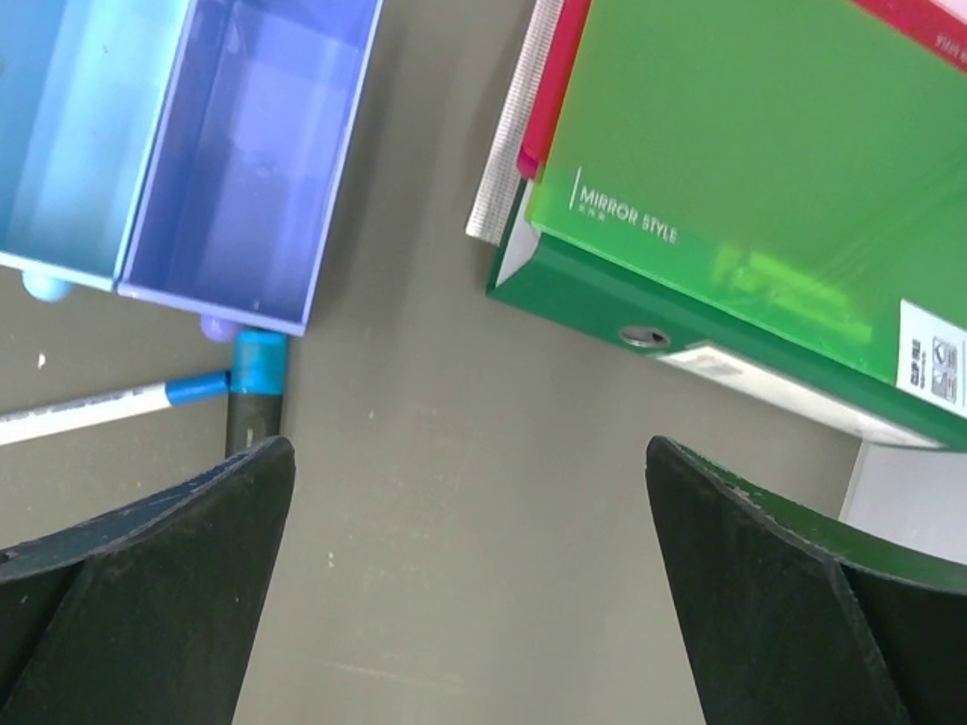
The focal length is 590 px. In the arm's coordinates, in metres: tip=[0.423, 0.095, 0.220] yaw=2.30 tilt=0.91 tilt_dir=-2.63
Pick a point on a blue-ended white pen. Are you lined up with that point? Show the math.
Blue-ended white pen: at (126, 404)
Going straight down, the gripper lands at: (380, 404)
Gap right in the picture ≈ -0.130 m
Gap up in the picture ≈ 0.003 m
Picture right, in the arm's axes = (cos(yaw), sin(yaw)) = (cos(2.30), sin(2.30)) = (-0.666, 0.746)
Picture up, in the arm's axes = (-sin(yaw), cos(yaw)) = (-0.746, -0.666)
Move = gap right × picture right + gap up × picture up = -0.130 × (-0.666, 0.746) + 0.003 × (-0.746, -0.666) = (0.084, -0.099) m
Goal = tip + move = (0.423, 0.095) + (0.084, -0.099) = (0.507, -0.004) m
Length of the move = √(0.084² + (-0.099)²) = 0.130 m
Lined up (within 0.02 m)? 0.130 ≥ 0.02, so no
